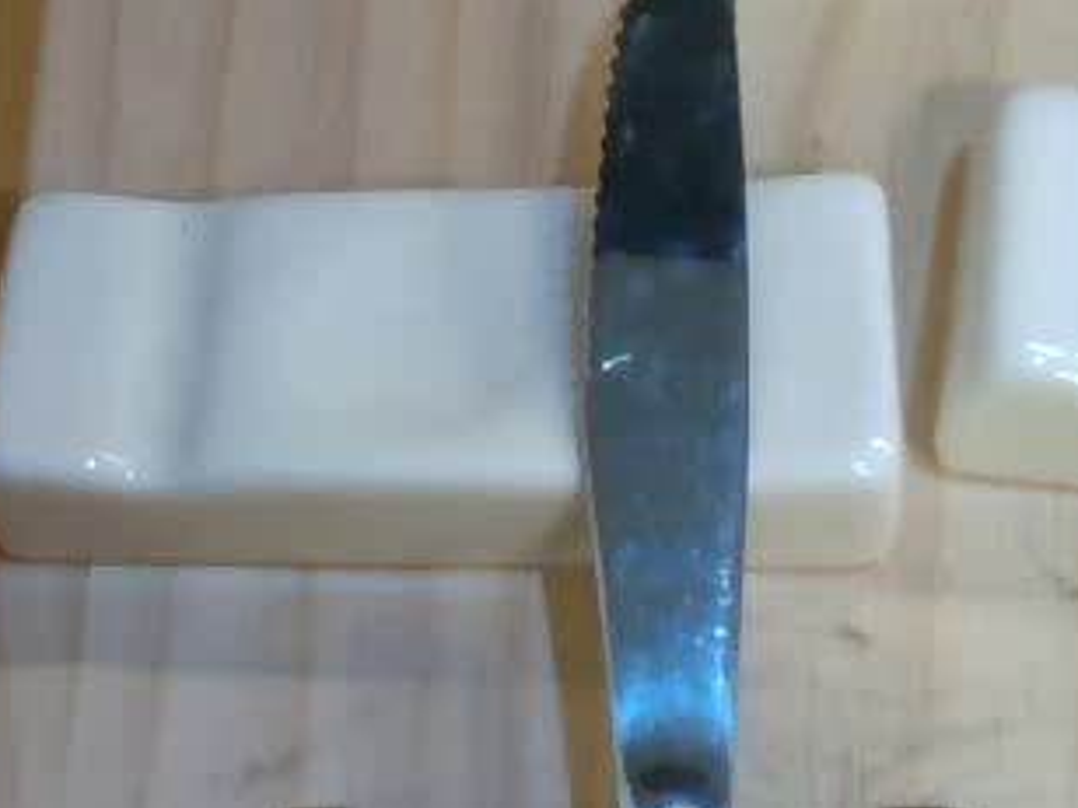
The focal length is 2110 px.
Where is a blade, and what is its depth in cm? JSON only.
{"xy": [666, 365], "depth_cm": 23.3}
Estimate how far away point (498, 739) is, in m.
0.247
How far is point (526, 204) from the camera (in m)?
0.247
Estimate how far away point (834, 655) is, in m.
0.248
